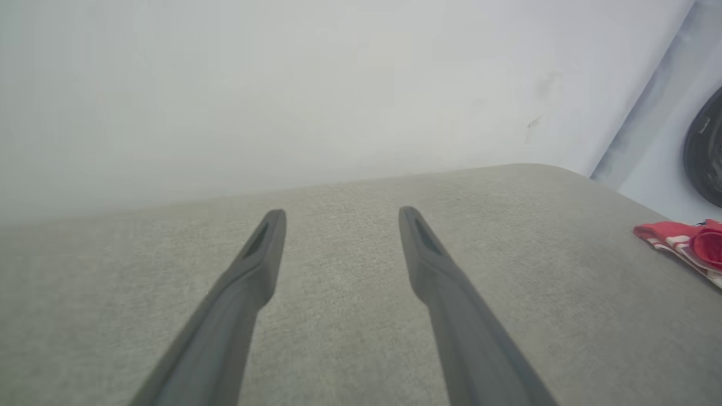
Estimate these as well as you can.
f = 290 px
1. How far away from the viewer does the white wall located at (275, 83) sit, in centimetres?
41.0 centimetres
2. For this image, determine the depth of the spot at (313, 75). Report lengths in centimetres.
42.8 centimetres
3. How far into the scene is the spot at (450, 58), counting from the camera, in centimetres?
52.6 centimetres
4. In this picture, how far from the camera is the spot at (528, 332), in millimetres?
207 millimetres
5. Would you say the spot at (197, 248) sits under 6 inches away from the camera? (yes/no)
No
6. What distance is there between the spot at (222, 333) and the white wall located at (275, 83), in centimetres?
41.4 centimetres
